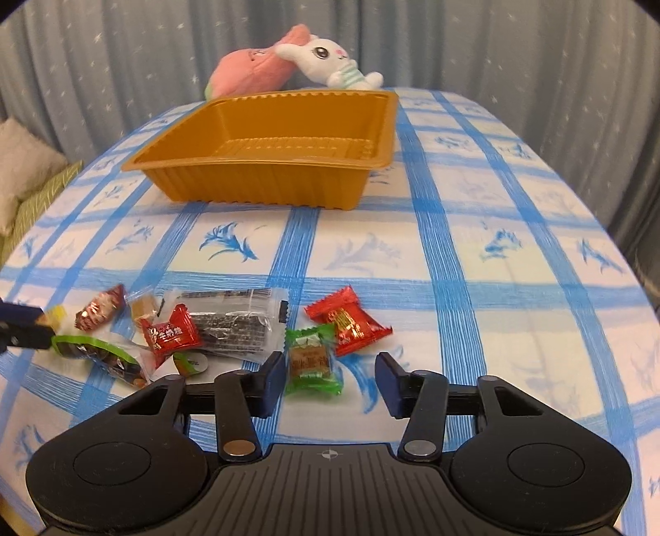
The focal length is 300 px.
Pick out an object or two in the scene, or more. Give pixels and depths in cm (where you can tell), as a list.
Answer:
- green candy (312, 361): 16.1 cm
- red candy (349, 325): 17.2 cm
- clear dark-snack packet (234, 325)
- cushion (24, 169)

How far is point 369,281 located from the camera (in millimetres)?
216

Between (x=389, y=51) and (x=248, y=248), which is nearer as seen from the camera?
(x=248, y=248)

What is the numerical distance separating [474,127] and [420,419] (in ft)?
1.727

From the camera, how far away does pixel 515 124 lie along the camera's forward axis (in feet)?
2.237

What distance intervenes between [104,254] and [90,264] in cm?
1.9

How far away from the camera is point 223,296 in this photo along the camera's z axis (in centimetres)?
18.3

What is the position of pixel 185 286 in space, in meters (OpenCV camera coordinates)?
(-0.111, 0.001, 0.222)

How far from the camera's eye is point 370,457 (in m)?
0.054

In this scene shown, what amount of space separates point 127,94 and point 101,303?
0.917 m

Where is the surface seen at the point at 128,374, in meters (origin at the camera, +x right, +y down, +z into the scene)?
(-0.120, 0.054, 0.150)

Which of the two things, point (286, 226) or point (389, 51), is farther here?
point (389, 51)

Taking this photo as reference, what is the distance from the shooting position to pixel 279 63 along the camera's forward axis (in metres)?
0.462

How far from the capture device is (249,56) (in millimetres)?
463

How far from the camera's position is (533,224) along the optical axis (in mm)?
255

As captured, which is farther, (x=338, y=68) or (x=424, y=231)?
(x=338, y=68)

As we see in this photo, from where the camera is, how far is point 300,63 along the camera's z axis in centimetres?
43.4

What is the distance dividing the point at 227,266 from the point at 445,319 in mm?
165
